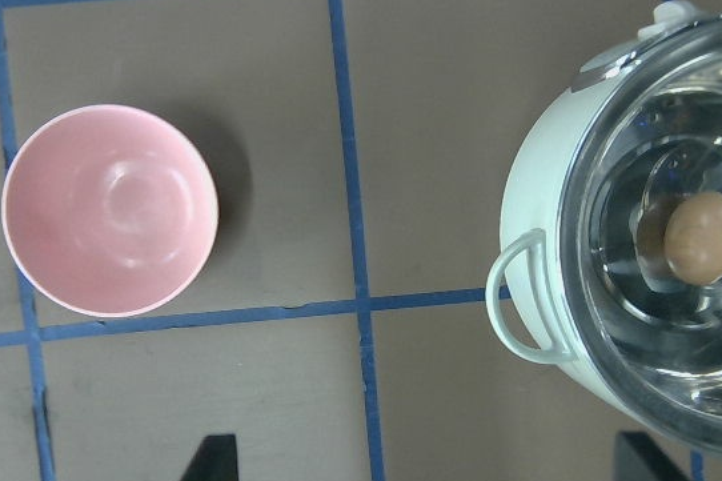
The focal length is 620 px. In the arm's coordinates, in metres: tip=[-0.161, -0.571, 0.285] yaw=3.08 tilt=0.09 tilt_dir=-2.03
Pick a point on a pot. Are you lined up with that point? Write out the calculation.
Pot: at (650, 207)
Spot straight below the gripper: (378, 297)
Offset right in the image ~ 0.179 m
Offset up in the image ~ 0.063 m
Image right, in the arm's axes = (cos(yaw), sin(yaw)) = (cos(3.08), sin(3.08)) = (-0.998, 0.062)
Image up, in the arm's axes = (-sin(yaw), cos(yaw)) = (-0.062, -0.998)
Move = offset right * image right + offset up * image up = 0.179 * (-0.998, 0.062) + 0.063 * (-0.062, -0.998) = (-0.183, -0.052) m
Goal = tip + move = (-0.161, -0.571) + (-0.183, -0.052) = (-0.344, -0.623) m
Length of the move = sqrt((-0.183)**2 + (-0.052)**2) = 0.190 m
Lined up (within 0.02 m)? 0.190 >= 0.02, so no
